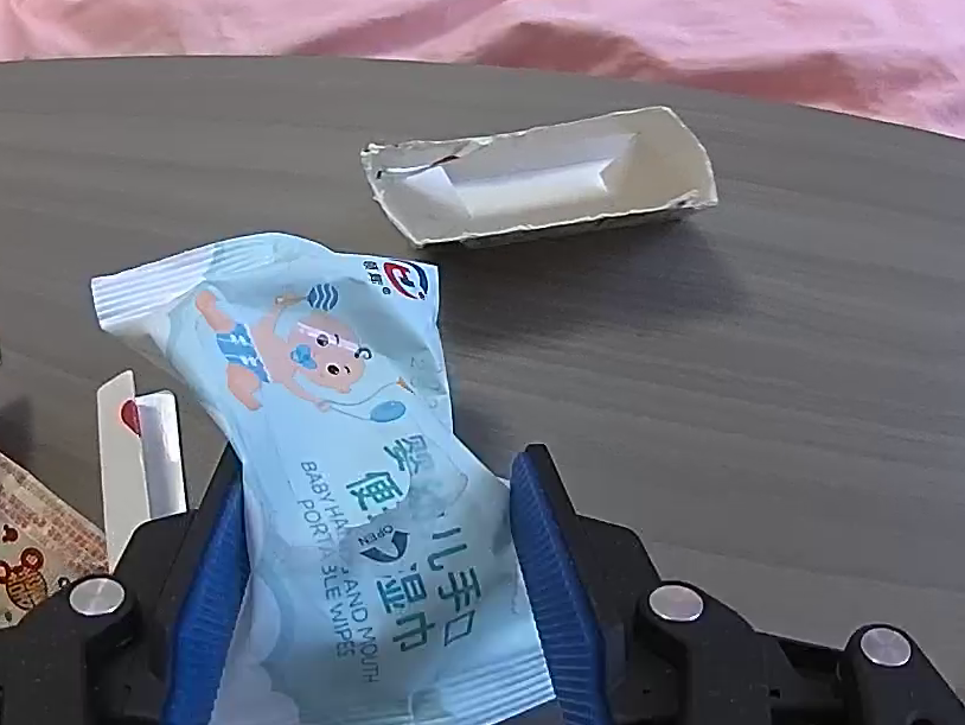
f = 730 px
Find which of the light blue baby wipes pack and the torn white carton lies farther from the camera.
The torn white carton.
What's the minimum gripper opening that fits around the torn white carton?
2.6 centimeters.
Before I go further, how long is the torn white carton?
8.4 centimeters.
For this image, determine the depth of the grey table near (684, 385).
17.0 centimeters.
